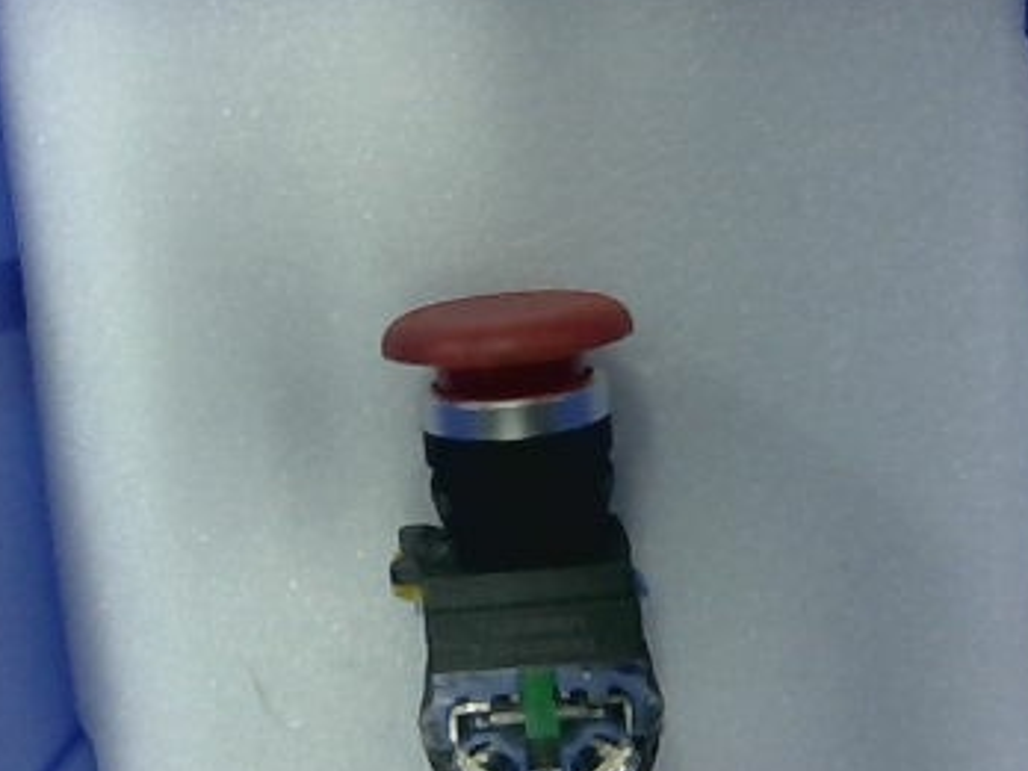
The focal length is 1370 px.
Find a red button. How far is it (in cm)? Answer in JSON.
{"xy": [506, 344], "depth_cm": 19.8}
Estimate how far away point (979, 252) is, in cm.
22.4
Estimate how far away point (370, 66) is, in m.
0.226
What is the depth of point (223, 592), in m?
0.236
